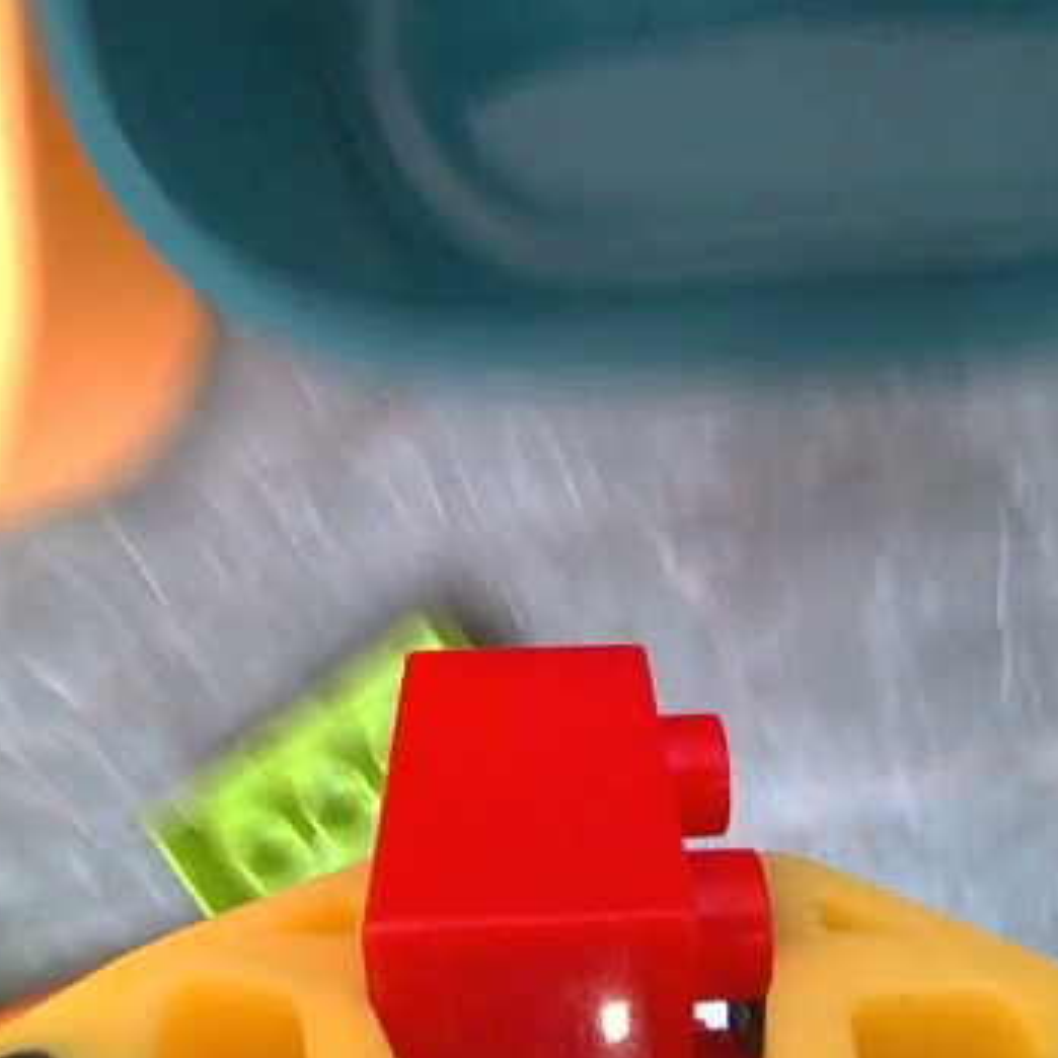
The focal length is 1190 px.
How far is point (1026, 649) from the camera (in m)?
0.176
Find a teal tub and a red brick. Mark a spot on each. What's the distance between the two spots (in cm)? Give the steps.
Teal tub: at (706, 256), depth ≈ 17.7 cm
Red brick: at (539, 883), depth ≈ 6.8 cm
Gap across the image ≈ 5.9 cm
Depth gap = 17.7 − 6.8 = 10.9 cm
Straight-line distance = √(gap across the image² + depth gap²) = √(5.9² + 10.9²) = 12.4 cm
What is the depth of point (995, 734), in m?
0.179
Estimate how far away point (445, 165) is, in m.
0.181
